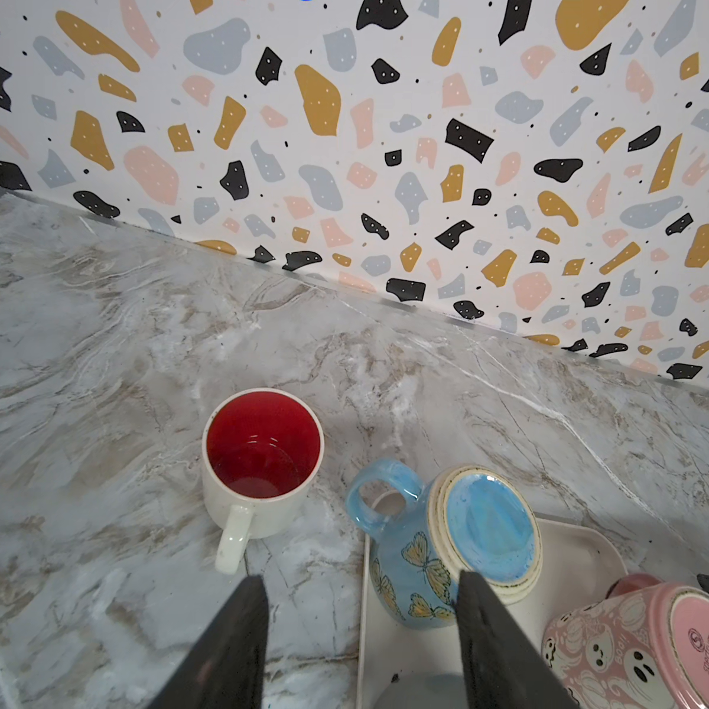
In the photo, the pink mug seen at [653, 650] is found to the right of the gripper.
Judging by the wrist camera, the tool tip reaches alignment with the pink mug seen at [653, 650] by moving down.
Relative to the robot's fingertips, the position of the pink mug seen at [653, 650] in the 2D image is lower.
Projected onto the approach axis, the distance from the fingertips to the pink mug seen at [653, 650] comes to 2.6in.
